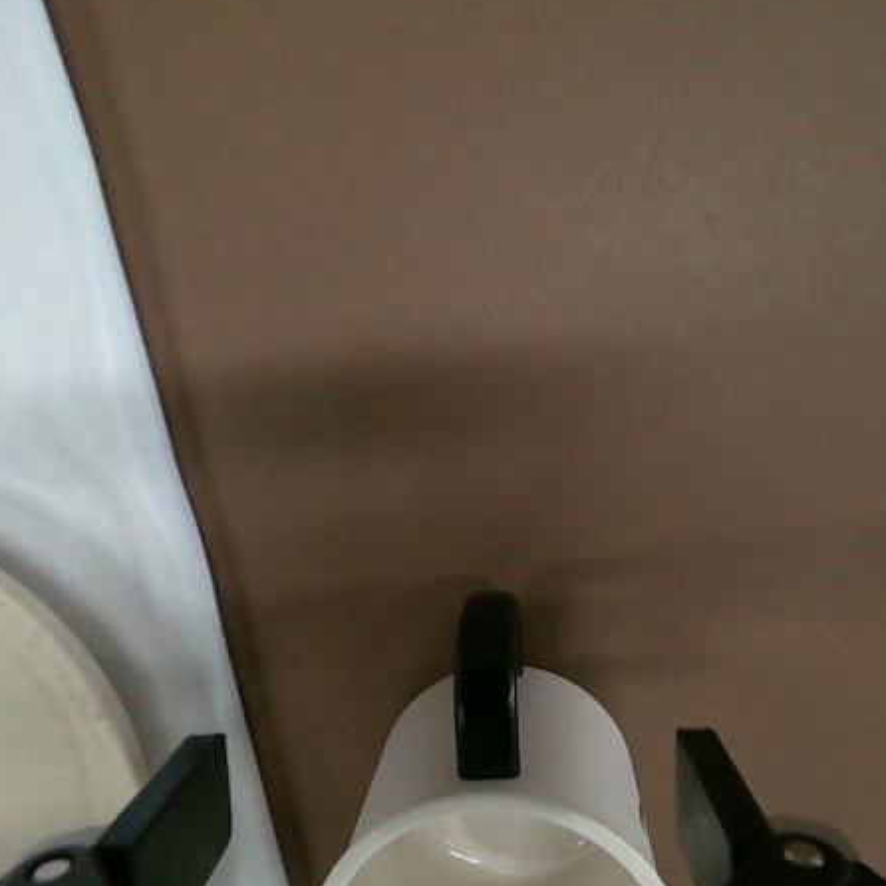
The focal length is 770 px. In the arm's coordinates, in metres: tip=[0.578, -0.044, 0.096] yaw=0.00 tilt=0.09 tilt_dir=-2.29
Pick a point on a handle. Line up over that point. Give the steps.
Handle: at (487, 662)
Where the gripper would land: (467, 678)
Offset right in the picture: about 0.005 m
Offset up in the picture: about 0.003 m
Picture right, in the arm's axes = (cos(yaw), sin(yaw)) = (cos(0.00), sin(0.00)) = (1.000, 0.000)
Picture up, in the arm's axes = (-sin(yaw), cos(yaw)) = (0.000, 1.000)
Move = offset right * picture right + offset up * picture up = 0.005 * (1.000, 0.000) + 0.003 * (0.000, 1.000) = (0.005, 0.003) m
New position = tip + move = (0.578, -0.044) + (0.005, 0.003) = (0.583, -0.041) m
Length of the move = sqrt(0.005^2 + 0.003^2) = 0.006 m
Lined up already (within 0.02 m)? 0.006 < 0.02, so yes
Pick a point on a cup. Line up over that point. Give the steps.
Cup: at (559, 851)
Where the gripper would land: (467, 678)
Offset right in the picture: about 0.025 m
Offset up in the picture: about -0.096 m
Picture right, in the arm's axes = (cos(yaw), sin(yaw)) = (cos(0.00), sin(0.00)) = (1.000, 0.000)
Picture up, in the arm's axes = (-sin(yaw), cos(yaw)) = (0.000, 1.000)
Move = offset right * picture right + offset up * picture up = 0.025 * (1.000, 0.000) + (-0.096) * (0.000, 1.000) = (0.025, -0.096) m
New position = tip + move = (0.578, -0.044) + (0.025, -0.096) = (0.603, -0.140) m
Length of the move = sqrt(0.025^2 + (-0.096)^2) = 0.099 m
Lined up already (within 0.02 m)? 0.099 >= 0.02, so no
